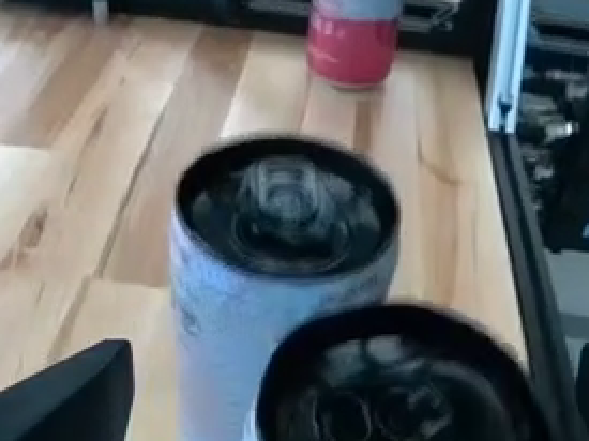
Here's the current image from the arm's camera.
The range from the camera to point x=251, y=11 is 59 centimeters.
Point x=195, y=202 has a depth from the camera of 17 centimeters.
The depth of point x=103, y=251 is 38 centimeters.
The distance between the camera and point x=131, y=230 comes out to 39 centimeters.
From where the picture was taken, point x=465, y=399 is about 13 centimeters away.
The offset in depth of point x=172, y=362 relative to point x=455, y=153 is -17 centimeters.
